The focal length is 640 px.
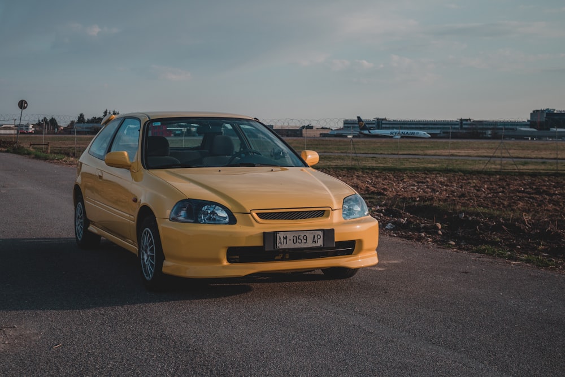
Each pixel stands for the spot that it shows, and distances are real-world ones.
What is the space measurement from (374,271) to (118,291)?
2.48 metres

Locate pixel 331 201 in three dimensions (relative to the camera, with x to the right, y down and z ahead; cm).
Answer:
(41, 11, 533)

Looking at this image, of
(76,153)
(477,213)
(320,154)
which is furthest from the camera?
(320,154)

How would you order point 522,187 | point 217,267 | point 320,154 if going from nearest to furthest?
point 217,267
point 522,187
point 320,154

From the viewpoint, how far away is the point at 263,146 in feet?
23.3

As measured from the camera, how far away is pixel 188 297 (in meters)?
5.25

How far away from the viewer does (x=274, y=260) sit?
5.11 m

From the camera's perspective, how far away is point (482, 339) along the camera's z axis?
4.20 m

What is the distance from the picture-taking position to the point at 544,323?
465 cm

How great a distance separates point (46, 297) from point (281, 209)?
203 centimetres

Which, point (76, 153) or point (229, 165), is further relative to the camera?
point (76, 153)

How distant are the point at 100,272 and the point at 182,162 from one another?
1326mm

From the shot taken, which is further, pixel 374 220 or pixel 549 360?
pixel 374 220

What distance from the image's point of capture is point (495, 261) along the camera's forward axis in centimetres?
715

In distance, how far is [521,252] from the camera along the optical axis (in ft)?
25.4

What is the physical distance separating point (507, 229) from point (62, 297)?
238 inches

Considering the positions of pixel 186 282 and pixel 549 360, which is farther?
pixel 186 282

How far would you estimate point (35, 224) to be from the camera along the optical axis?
9062 mm

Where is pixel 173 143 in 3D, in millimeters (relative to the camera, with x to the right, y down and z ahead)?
(-1064, -437, 6270)

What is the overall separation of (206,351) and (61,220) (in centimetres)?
636

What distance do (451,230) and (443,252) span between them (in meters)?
1.57

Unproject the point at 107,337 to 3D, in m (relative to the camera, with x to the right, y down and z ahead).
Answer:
(-1.13, 0.96, 4.14)

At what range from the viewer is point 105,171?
265 inches
